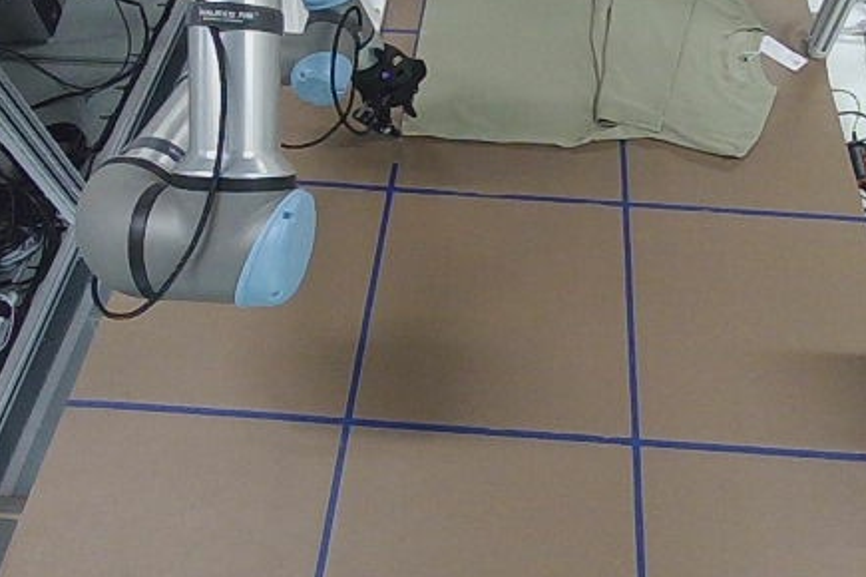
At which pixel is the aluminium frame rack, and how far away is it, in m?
(6, 110), 1.734 m
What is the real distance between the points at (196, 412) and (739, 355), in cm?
78.4
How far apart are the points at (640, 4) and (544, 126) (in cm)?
39.6
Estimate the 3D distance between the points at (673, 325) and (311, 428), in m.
0.547
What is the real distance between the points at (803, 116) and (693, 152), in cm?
23.2
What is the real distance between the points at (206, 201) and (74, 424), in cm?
55.7
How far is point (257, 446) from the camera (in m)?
1.001
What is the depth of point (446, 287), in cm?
114.4
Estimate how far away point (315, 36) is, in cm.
101.0
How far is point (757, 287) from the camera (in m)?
1.148
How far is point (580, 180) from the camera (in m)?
1.264
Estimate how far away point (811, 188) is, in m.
1.258
